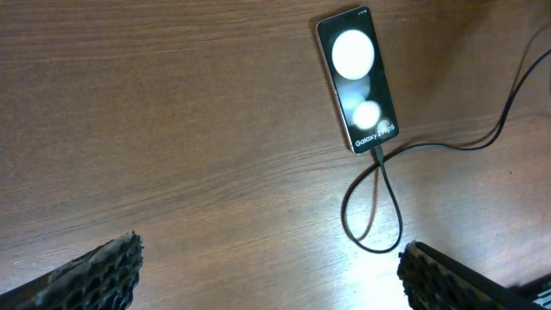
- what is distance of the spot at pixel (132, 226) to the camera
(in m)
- 0.305m
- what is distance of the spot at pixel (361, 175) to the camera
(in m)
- 0.374m
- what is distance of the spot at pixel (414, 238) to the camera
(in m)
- 0.422m
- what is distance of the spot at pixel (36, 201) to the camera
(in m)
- 0.275m
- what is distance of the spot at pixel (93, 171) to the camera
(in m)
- 0.284m
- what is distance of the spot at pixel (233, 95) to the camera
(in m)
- 0.308m
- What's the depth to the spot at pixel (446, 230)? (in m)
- 0.438m
